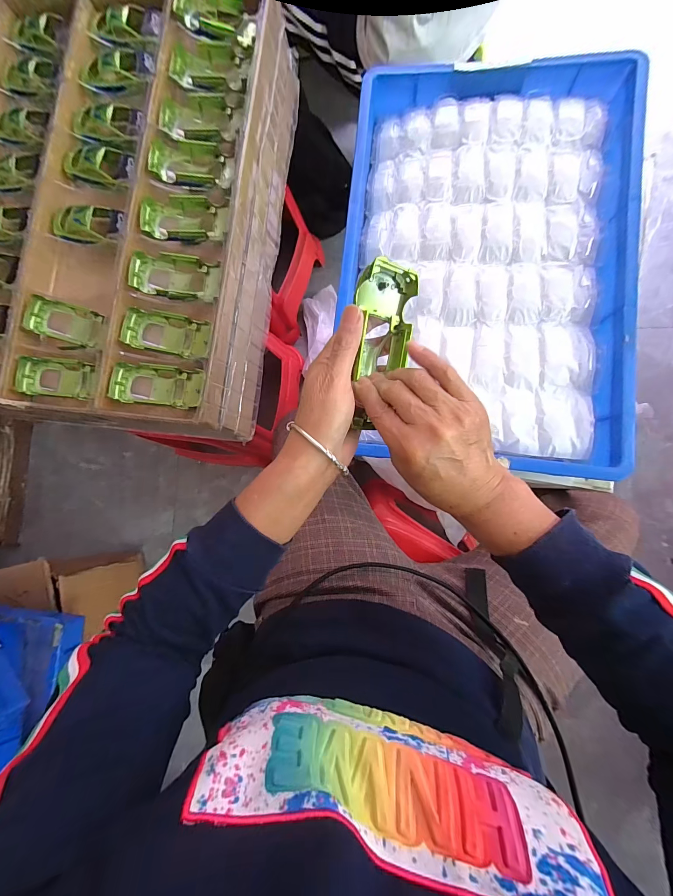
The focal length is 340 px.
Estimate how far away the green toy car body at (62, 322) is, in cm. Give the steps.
Opposite edges: (23, 314), (101, 334)
Actual size: about 11.7 cm
Size in the image = sqrt((101 - 23)^2 + (334 - 314)^2) = 81 px
Distance from the camera = focal length * actual size / size in the image = 340 * 11.7 / 81 = 49.1 cm
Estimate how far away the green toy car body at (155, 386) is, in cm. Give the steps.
Opposite edges: (109, 380), (203, 390)
Actual size: about 12.9 cm
Size in the image = sqrt((203 - 109)^2 + (390 - 380)^2) = 95 px
Distance from the camera = focal length * actual size / size in the image = 340 * 12.9 / 95 = 46.2 cm
